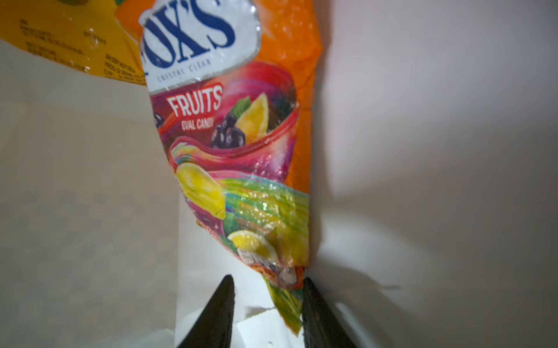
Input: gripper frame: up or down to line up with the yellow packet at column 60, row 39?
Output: up
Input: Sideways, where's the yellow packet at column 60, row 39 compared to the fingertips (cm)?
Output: left 11.7
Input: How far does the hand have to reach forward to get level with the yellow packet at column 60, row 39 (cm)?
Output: 7.3
